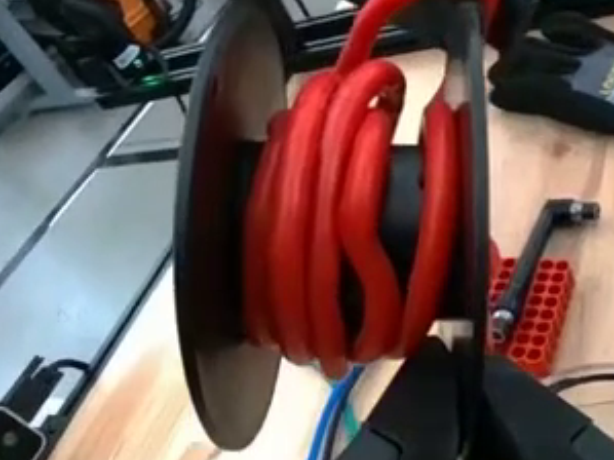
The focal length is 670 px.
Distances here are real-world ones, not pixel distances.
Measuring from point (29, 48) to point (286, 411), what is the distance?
315.7 centimetres

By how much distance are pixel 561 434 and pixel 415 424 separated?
0.051 feet

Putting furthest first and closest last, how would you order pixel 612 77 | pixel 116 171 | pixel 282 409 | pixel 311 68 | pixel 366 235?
1. pixel 116 171
2. pixel 311 68
3. pixel 612 77
4. pixel 282 409
5. pixel 366 235

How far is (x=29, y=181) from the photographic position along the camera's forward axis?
2.90 m

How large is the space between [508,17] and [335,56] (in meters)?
0.54

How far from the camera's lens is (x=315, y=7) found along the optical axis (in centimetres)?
72.1

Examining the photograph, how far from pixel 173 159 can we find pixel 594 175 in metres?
2.18

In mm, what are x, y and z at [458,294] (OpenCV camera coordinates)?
(23, 10, 97)

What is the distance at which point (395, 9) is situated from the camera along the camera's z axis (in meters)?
0.12

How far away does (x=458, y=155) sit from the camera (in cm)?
9.7

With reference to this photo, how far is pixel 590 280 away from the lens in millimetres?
336

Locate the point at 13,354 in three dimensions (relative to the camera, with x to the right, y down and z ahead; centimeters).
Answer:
(-85.2, 36.6, 203.3)

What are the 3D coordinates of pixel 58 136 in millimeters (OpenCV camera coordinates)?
(-1098, -414, 3133)

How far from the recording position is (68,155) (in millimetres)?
2931

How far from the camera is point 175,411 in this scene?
414mm

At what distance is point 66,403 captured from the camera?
46.3 cm

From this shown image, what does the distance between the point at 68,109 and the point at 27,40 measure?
351mm

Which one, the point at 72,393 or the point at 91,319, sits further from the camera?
the point at 91,319

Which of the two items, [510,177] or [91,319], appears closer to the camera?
[510,177]

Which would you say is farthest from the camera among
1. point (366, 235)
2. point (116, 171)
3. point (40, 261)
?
point (116, 171)

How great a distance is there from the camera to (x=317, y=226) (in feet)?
0.33

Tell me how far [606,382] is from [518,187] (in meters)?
0.15
